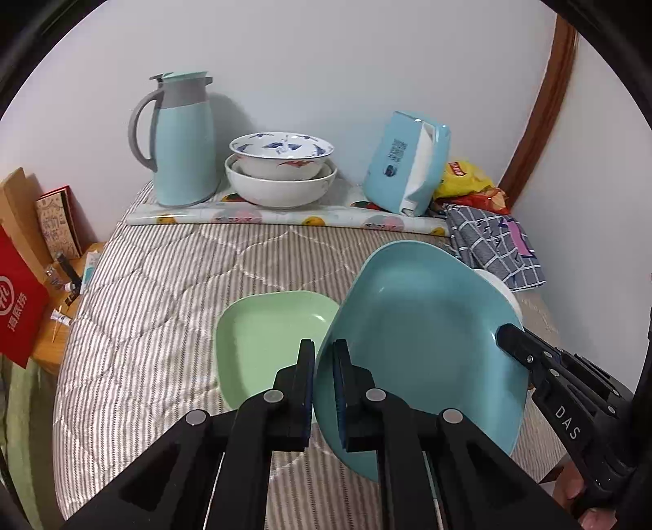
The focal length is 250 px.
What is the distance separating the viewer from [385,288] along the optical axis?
15.3 cm

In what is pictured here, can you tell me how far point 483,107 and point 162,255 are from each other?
765mm

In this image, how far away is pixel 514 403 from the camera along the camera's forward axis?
117 millimetres

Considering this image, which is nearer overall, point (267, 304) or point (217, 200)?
point (267, 304)

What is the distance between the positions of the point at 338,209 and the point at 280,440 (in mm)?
398

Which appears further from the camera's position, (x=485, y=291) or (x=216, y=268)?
(x=216, y=268)

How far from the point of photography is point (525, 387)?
11.8cm

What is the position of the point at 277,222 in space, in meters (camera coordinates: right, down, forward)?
(-0.071, -0.096, 0.386)

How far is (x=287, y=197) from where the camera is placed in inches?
14.15

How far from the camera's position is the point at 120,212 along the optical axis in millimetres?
478

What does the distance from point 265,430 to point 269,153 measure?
19.40 inches

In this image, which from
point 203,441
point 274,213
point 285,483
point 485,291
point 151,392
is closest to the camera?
point 203,441

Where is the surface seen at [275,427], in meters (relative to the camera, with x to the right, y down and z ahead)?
(-0.015, 0.045, 0.068)

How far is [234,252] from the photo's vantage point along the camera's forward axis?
1.125 ft

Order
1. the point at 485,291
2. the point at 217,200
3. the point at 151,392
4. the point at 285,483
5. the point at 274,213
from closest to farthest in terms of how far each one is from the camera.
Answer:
the point at 485,291
the point at 285,483
the point at 151,392
the point at 274,213
the point at 217,200

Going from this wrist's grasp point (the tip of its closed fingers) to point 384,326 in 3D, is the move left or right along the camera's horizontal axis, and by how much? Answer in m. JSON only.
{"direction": "right", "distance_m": 0.038}

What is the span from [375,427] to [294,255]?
0.306 m

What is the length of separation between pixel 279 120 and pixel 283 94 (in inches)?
2.30

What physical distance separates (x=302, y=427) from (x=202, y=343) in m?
0.224

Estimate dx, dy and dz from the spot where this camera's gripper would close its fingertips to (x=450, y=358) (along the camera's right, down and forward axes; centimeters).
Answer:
(8.7, 1.6, 1.7)

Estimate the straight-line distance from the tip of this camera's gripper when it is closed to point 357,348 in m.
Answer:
0.021

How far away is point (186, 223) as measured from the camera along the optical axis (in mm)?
357

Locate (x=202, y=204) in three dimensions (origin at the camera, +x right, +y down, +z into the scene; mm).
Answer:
(-209, -138, 388)

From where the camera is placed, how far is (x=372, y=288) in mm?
147

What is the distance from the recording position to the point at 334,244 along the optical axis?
388 mm

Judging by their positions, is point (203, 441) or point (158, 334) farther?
point (158, 334)

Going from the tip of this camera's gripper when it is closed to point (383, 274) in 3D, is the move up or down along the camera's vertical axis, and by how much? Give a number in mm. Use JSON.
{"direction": "up", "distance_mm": 40}
